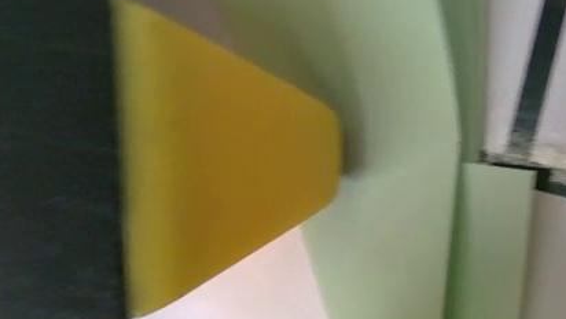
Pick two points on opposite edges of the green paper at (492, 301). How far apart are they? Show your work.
True size ≈ 1.2 cm
Edges: (447, 297), (521, 305)
Size in the image = √((521 − 447)² + (305 − 297)²) = 74 px
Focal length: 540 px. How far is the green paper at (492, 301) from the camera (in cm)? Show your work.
Distance = focal length × true size ÷ size in the image = 540 × 1.2 ÷ 74 = 8.8 cm
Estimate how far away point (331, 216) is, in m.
0.100
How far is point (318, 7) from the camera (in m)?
0.096
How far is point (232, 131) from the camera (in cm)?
6.8
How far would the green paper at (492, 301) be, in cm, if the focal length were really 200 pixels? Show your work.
Distance = focal length × true size ÷ size in the image = 200 × 1.2 ÷ 74 = 3.2 cm
